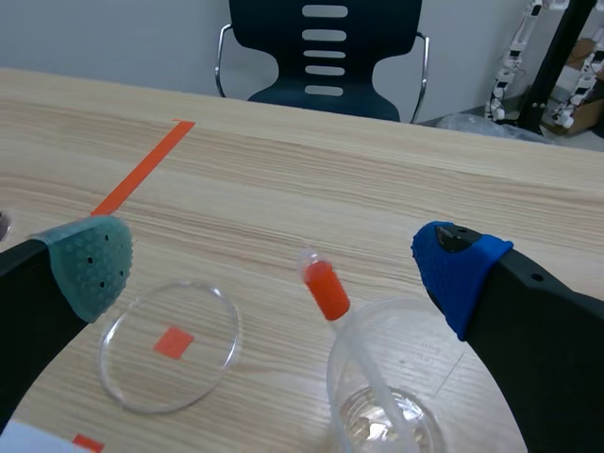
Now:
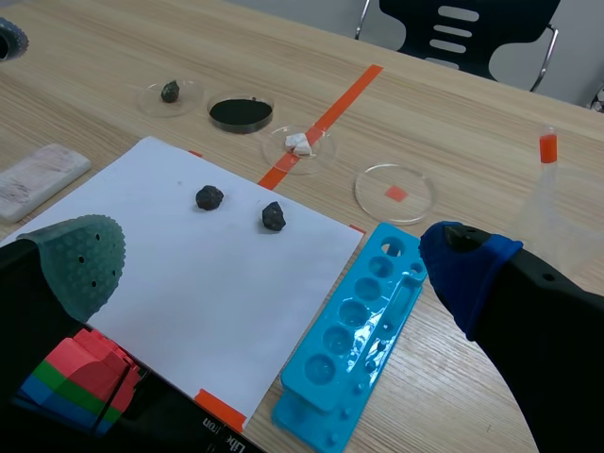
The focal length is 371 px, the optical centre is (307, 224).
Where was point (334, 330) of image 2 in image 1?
out of view
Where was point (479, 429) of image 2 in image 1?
out of view
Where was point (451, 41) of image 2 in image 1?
[327, 64]
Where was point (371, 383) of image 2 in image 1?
out of view
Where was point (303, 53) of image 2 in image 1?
[86, 121]
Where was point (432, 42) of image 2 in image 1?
[308, 69]
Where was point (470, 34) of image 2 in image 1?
[343, 55]
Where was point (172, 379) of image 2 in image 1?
out of view
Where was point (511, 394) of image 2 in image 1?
out of view
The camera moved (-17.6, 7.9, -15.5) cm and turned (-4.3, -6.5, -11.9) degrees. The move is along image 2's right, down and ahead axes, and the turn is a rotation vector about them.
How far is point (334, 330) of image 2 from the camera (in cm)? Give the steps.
Match in image 1: out of view, so can't triangulate
Depth ≈ 24.5 cm
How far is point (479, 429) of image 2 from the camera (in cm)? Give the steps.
Match in image 1: out of view, so can't triangulate
Depth ≈ 27.6 cm
